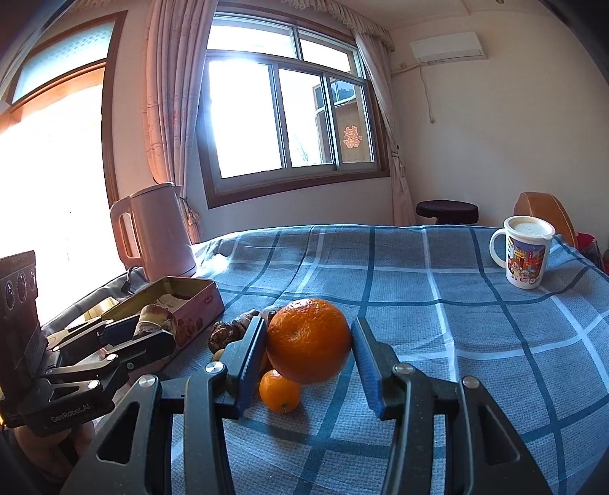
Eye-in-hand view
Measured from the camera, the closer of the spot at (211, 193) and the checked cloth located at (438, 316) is the checked cloth located at (438, 316).
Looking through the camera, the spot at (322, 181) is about 167.9 cm away.
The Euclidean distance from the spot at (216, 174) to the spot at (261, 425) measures 131.3 cm.
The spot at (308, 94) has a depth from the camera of 153.6 cm.
